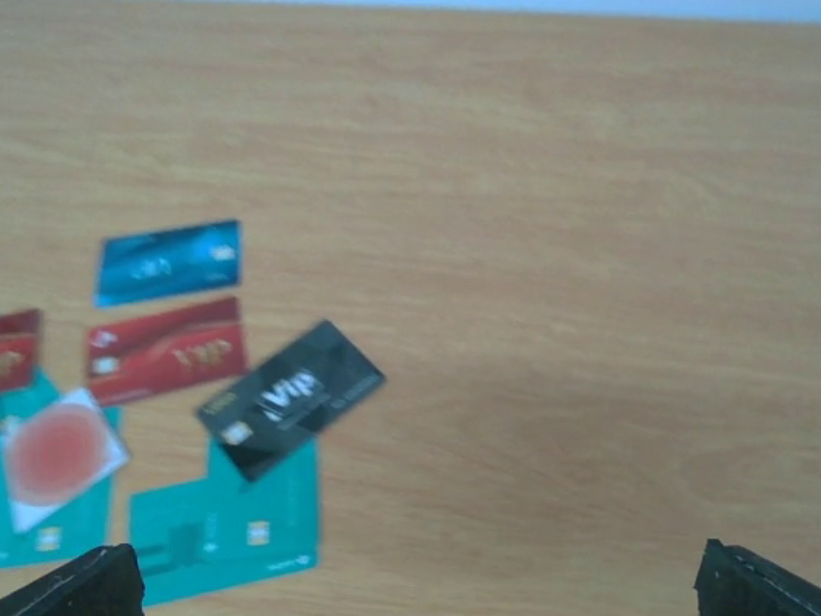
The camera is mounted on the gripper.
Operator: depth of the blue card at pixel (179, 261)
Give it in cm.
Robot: Roughly 36 centimetres
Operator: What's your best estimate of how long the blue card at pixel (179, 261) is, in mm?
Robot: Roughly 85 millimetres
